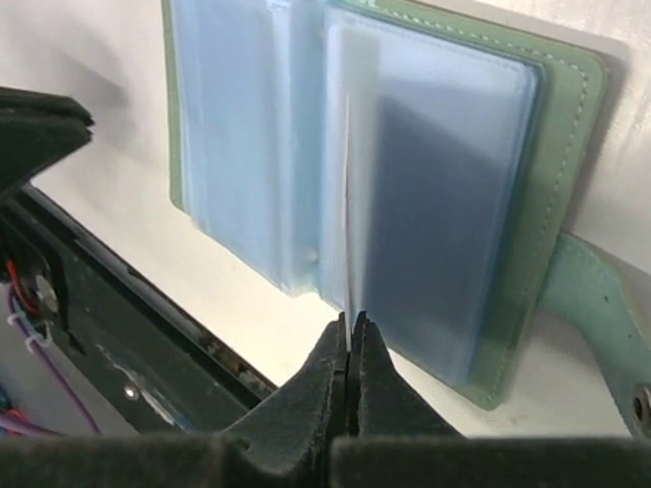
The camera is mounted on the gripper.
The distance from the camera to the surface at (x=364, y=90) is 15.2 centimeters.
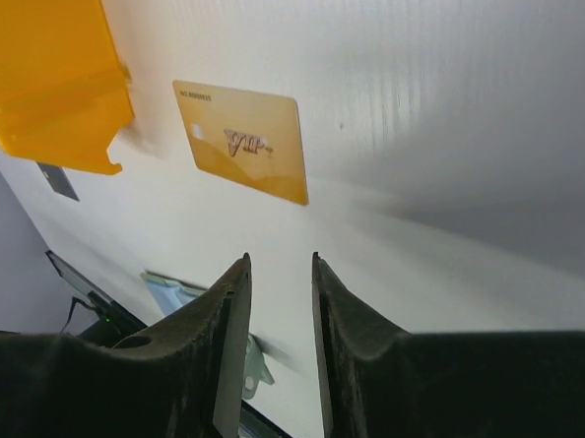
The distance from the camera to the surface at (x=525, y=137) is 10.9 centimeters.
